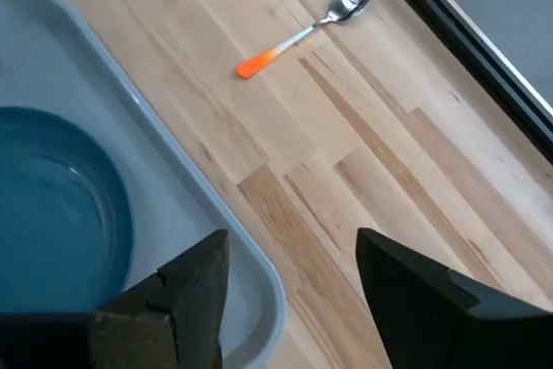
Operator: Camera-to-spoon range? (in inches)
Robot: about 14.3 inches
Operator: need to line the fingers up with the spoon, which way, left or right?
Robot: right
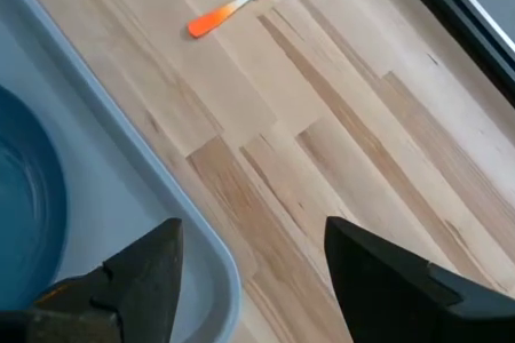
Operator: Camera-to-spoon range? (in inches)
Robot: about 13.9 inches
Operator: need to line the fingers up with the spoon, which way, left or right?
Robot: left
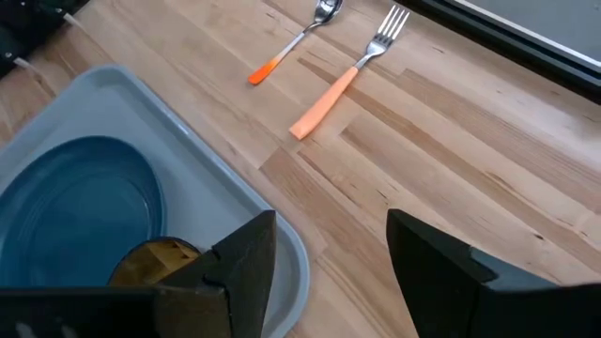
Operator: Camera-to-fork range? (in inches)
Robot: about 15.0 inches
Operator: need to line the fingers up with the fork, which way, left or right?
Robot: right
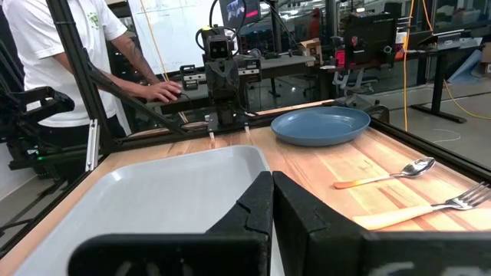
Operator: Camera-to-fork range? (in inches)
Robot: about 13.9 inches
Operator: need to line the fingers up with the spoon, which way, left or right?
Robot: right
